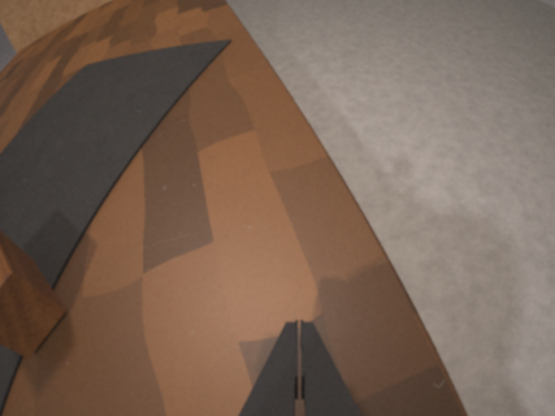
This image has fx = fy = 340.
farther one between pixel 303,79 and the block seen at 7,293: Pixel 303,79
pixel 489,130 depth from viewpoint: 150.6 cm
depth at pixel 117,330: 15.0 cm
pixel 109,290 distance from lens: 16.6 cm
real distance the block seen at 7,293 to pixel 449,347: 111.3 cm
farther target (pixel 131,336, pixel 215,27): Pixel 215,27
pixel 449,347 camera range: 91.8 cm
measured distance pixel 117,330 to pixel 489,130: 185.3 cm
